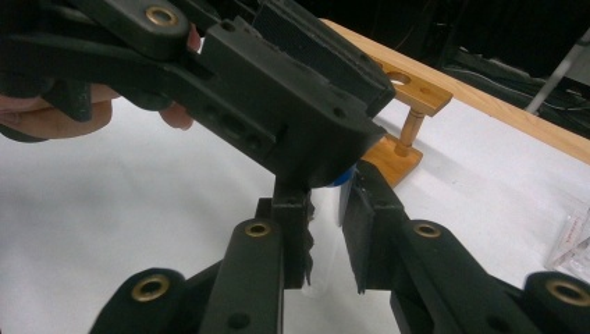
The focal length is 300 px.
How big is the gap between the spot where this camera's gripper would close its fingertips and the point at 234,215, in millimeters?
162

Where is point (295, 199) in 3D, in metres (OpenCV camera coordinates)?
(0.000, 0.010, 0.092)

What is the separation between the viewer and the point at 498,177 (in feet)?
1.031

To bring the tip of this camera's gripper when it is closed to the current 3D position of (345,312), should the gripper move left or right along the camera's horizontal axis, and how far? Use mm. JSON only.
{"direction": "right", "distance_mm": 27}

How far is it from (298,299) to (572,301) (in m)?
0.172

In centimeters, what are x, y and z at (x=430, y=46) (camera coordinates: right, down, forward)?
(70.1, -61.7, 154.9)

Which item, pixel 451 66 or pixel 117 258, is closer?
pixel 117 258

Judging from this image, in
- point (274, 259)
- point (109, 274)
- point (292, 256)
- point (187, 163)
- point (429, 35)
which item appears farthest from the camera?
point (429, 35)

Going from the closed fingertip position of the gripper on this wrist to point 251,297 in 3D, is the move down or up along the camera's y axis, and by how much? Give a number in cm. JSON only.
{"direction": "down", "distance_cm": 2.0}

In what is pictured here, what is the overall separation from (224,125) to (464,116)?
0.407m

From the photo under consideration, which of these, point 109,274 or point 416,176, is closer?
point 109,274

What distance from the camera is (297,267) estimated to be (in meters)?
0.096

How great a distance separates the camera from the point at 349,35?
59.2 centimetres

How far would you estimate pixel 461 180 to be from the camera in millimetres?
307

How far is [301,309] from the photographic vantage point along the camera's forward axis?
0.682ft

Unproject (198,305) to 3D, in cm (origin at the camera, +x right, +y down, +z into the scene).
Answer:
(-2.3, 3.4, 7.4)

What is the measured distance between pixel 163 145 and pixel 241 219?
125 millimetres

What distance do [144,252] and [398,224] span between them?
0.206 meters

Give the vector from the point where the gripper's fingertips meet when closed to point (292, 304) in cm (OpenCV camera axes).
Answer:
(-1.0, 8.9, 9.7)

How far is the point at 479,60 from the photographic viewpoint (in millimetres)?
1921

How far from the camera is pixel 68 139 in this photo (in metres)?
0.306

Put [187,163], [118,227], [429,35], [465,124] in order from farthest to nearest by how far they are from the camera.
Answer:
[429,35], [465,124], [187,163], [118,227]

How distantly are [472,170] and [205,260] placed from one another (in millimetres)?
280

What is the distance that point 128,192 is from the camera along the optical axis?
0.266 meters

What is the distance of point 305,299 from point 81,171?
9.17 inches

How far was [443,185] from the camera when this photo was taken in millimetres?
300

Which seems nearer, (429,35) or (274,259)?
(274,259)
